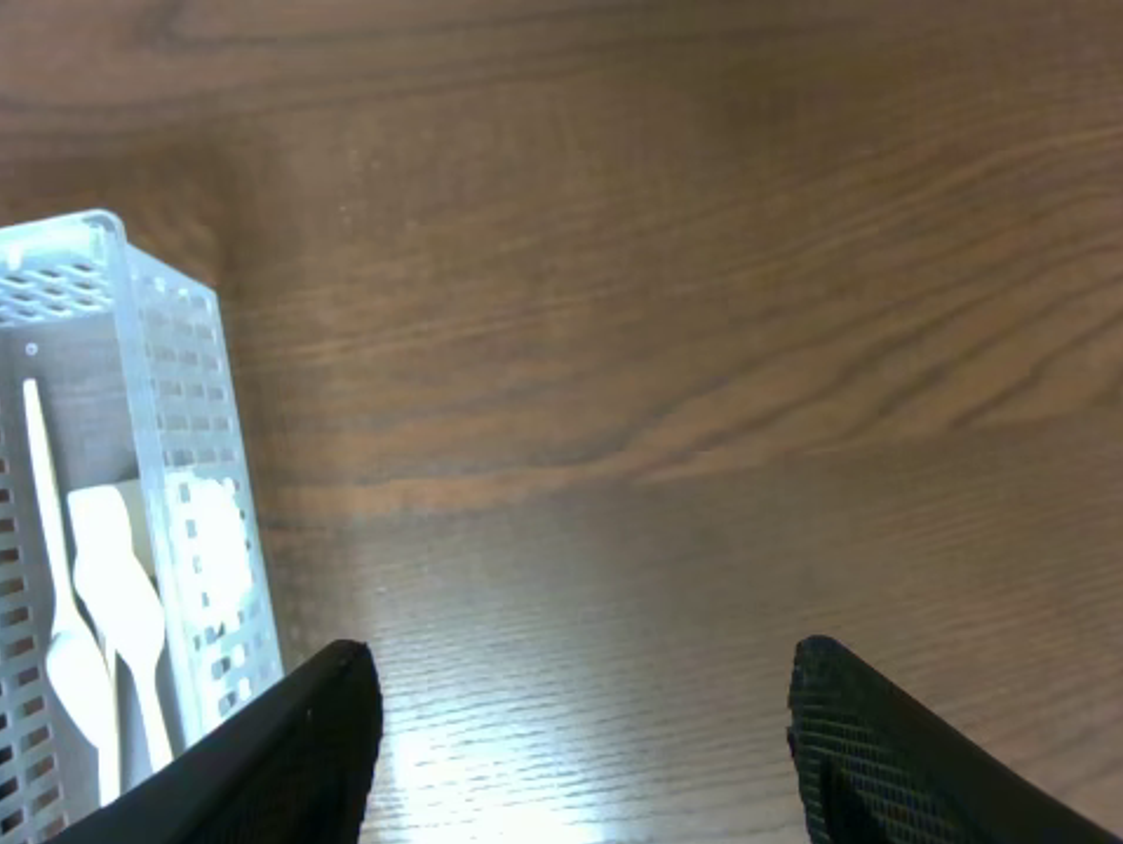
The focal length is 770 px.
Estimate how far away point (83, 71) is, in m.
0.35
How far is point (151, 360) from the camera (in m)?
0.27
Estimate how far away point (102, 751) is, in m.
0.34
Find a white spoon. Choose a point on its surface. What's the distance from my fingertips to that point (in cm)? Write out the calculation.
Where the fingertips would meet: pixel (569, 699), depth: about 9.5 cm
White spoon: pixel (116, 588), depth: about 33.6 cm
Forward = object depth - fingertip depth = 33.6 - 9.5 = 24.1 cm
Right of the fingertips: about -20.2 cm
Down from the fingertips: about 4.0 cm
Straight-line distance = sqrt(forward^2 + right^2 + down^2) = sqrt(24.1^2 + (-20.2)^2 + 4.0^2) = 31.7 cm
